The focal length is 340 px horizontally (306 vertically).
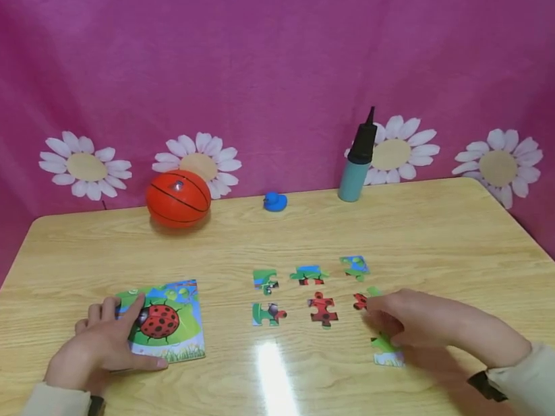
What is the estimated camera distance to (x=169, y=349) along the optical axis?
0.506 meters

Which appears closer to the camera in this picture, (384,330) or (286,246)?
(384,330)

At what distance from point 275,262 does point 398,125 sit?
0.378m

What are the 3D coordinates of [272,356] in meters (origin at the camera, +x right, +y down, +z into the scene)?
(-0.008, 0.244, 0.510)

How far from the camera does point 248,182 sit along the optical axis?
742 mm

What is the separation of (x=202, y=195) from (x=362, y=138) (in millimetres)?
316

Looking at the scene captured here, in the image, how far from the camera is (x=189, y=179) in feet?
2.050

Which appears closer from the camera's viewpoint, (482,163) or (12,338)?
(12,338)

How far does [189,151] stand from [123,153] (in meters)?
0.132

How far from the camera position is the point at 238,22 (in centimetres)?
50.9

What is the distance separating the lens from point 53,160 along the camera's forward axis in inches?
23.54

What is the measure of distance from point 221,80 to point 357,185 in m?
0.354

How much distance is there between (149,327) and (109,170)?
1.148 feet

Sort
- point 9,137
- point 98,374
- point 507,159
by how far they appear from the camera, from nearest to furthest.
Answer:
point 98,374 < point 9,137 < point 507,159

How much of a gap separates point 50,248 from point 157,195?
262 millimetres

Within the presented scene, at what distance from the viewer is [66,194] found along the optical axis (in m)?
0.662

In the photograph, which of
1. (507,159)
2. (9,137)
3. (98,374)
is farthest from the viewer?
(507,159)

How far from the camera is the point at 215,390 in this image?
47.6cm

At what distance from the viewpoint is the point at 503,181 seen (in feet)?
2.474

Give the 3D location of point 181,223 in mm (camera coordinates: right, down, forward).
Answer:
(-191, 35, 650)

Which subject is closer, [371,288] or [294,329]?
[294,329]

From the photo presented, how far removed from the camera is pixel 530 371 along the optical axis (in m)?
0.383

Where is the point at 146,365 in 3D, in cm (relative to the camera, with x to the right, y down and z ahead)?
(-19.0, 25.5, 46.8)
